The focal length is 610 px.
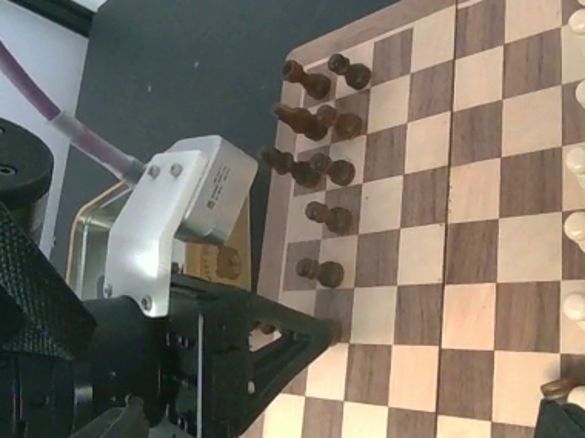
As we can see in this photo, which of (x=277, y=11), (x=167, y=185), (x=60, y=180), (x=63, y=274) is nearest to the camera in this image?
(x=167, y=185)

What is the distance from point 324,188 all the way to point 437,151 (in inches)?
3.25

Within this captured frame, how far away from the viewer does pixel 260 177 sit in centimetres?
46.1

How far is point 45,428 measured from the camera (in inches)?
8.30

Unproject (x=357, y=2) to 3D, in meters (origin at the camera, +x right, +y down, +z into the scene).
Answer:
(0.047, -0.155, 0.431)

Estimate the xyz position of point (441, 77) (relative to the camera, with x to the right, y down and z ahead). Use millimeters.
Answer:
(81, -77, 324)

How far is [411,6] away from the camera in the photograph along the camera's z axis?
0.354 meters

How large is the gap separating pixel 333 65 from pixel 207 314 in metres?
0.189

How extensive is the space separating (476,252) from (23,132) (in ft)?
0.646

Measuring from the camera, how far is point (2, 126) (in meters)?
0.194

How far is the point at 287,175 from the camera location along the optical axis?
0.400 meters

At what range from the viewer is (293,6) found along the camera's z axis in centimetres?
48.9

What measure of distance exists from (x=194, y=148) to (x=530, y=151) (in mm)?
152

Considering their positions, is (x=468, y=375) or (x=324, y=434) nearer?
(x=468, y=375)

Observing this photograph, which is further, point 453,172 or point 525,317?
point 453,172

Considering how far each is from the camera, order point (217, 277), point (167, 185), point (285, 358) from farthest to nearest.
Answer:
point (217, 277) > point (285, 358) > point (167, 185)

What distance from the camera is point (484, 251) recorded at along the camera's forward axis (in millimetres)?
278

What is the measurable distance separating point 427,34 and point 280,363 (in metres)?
0.199

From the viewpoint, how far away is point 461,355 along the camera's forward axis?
27.3cm

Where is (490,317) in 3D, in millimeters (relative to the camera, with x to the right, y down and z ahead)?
(90, 45, 267)

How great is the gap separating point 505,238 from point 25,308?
19.9 centimetres

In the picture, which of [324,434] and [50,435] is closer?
[50,435]

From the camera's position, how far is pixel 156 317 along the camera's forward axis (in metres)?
0.244
